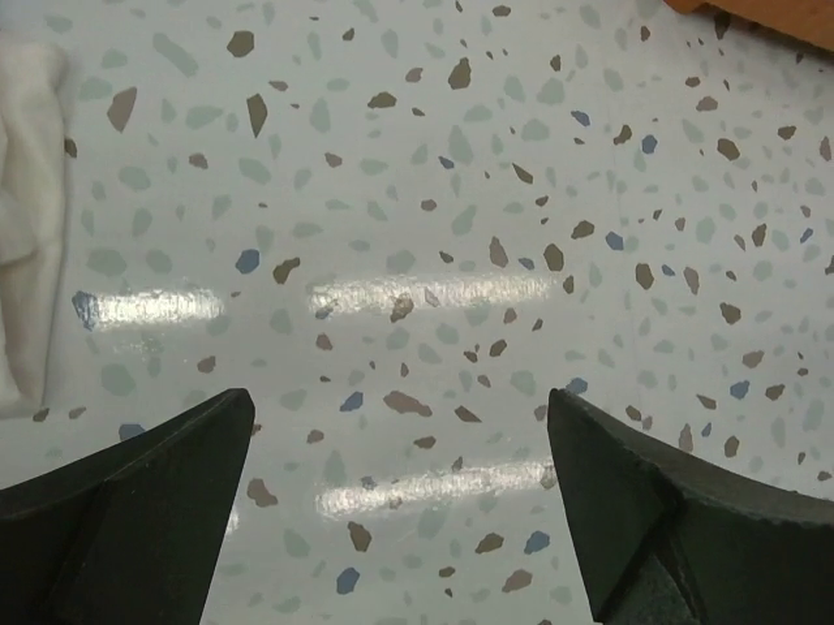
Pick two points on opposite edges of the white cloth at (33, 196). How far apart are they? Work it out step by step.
Physical size ≈ 20.1 cm
Opposite edges: (33, 43), (33, 408)
Size in the image = 408 − 43 = 365 px
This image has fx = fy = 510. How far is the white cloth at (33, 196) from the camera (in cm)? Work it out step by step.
Distance from the camera = focal length × physical size ÷ size in the image = 510 × 20.1 ÷ 365 = 28.1 cm
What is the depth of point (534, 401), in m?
0.332
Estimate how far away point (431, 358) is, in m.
0.318
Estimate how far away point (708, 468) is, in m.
0.088
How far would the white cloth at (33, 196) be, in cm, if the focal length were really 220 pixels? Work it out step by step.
Distance from the camera = focal length × physical size ÷ size in the image = 220 × 20.1 ÷ 365 = 12.1 cm
